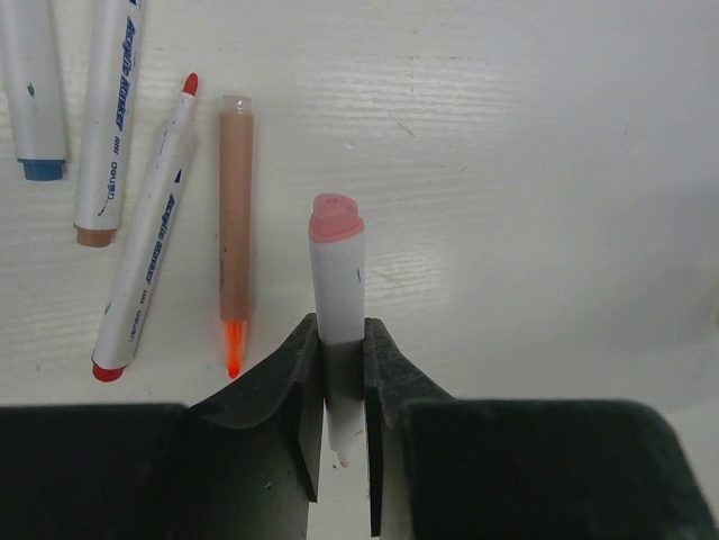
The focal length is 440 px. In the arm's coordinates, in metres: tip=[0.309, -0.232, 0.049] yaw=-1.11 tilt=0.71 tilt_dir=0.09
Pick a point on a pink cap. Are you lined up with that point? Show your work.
Pink cap: pixel (335, 222)
Spot straight below the gripper: (322, 296)
Gap right in the picture ≈ -0.011 m (as if seen from straight overhead; perspective puts the point's pixel right of the landing spot)
Gap up in the picture ≈ 0.038 m
Picture right, in the arm's axes = (cos(yaw), sin(yaw)) = (cos(-1.11), sin(-1.11)) = (0.445, -0.896)
Picture up, in the arm's axes = (-sin(yaw), cos(yaw)) = (0.896, 0.445)
Move = gap right × picture right + gap up × picture up = -0.011 × (0.445, -0.896) + 0.038 × (0.896, 0.445) = (0.029, 0.027) m
New position = tip + move = (0.309, -0.232) + (0.029, 0.027) = (0.338, -0.205) m
Distance to move = √(0.029² + 0.027²) = 0.040 m
Lined up (within 0.02 m)? 0.040 ≥ 0.02, so no
